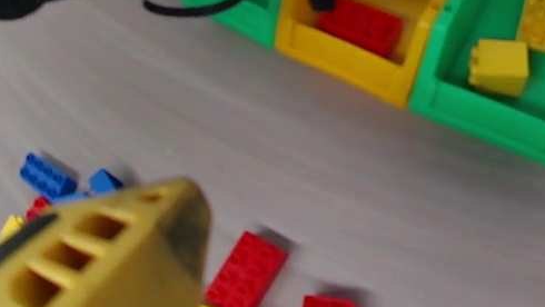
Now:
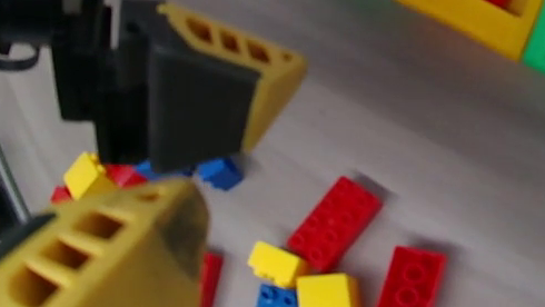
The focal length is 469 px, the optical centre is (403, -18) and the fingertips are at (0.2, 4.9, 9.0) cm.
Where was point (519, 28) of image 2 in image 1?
[403, 77]
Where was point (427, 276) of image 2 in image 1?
out of view
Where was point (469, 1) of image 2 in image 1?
[352, 52]
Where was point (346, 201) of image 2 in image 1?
[252, 255]
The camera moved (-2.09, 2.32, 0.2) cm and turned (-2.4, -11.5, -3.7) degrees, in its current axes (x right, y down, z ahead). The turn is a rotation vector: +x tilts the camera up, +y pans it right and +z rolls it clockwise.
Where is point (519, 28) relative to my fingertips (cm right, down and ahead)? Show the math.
Same point in image 1: (403, 77)
Lens distortion: small
Without the rotation = (403, 77) rotated by (2.4, 11.5, 3.7) degrees = (492, 61)
Parallax in y = 61 - 28 = 33 px
Pixels from centre = 61 - (-18) = 79 px
Depth = (focal length * move down - pixels from centre * move ahead) / parallax = (469 * 2.32 - 79 * 0.2) / 33 = (1088.08 - 15.8) / 33 = 1072.28 / 33 = 32.5 cm
Right of the camera ≈ 8.3 cm
Down from the camera ≈ 3.3 cm
Offset = (right, down, depth) - fingertips = (8.3, 3.3, 32.5) - (0.2, 4.9, 9.0) = (8.1, -1.6, 23.5) cm
Is that point where the fingertips would close? no
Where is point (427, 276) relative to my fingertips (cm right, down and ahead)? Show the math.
Same point in image 1: out of view, so can't triangulate
Depth by eye ≈ 23.7 cm
Right of the camera ≈ 1.5 cm
Down from the camera ≈ 17.7 cm
Offset = (right, down, depth) - fingertips = (1.5, 17.7, 23.7) - (0.2, 4.9, 9.0) = (1.3, 12.8, 14.7) cm
Is that point where the fingertips would close? no
